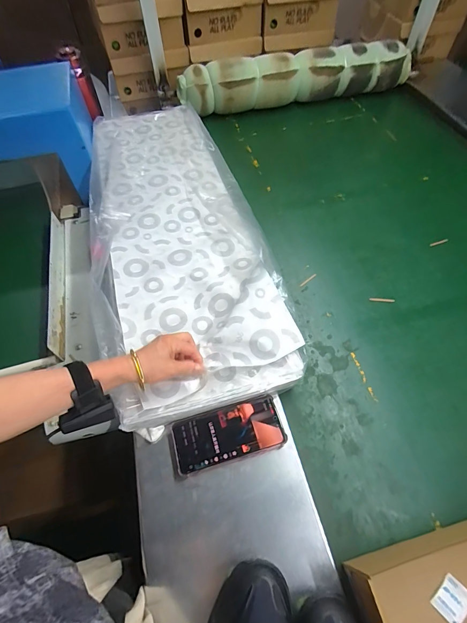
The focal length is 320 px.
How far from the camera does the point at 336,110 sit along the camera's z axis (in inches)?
43.55

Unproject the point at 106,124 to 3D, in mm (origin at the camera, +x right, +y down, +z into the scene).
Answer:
(-367, -541, 938)

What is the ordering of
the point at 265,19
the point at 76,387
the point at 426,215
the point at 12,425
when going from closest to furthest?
the point at 12,425, the point at 76,387, the point at 426,215, the point at 265,19

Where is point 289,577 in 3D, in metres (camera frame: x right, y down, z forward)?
(0.070, 0.331, 0.404)

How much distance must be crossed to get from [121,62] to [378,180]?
2.910 ft

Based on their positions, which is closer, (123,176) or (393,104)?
(123,176)

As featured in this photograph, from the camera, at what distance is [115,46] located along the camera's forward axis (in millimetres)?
1010

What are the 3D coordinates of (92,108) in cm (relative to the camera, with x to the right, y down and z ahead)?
(-52.2, -75.3, 120.3)

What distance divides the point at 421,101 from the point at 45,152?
119.3cm

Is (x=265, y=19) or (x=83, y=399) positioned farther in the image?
(x=265, y=19)

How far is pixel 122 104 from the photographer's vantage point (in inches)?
44.32

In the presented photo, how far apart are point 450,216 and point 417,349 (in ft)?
1.359

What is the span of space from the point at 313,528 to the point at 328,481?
0.071 m

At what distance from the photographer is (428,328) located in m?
0.620

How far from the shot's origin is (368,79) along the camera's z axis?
110.7 centimetres

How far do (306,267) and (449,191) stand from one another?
489 millimetres

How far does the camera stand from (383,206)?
81.1 cm

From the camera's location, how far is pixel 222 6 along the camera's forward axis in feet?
3.327

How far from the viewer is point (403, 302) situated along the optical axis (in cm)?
65.8

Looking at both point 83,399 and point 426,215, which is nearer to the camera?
point 83,399

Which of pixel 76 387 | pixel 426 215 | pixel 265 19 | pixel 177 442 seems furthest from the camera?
pixel 265 19

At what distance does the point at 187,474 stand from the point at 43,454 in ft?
2.033

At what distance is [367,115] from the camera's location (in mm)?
1085
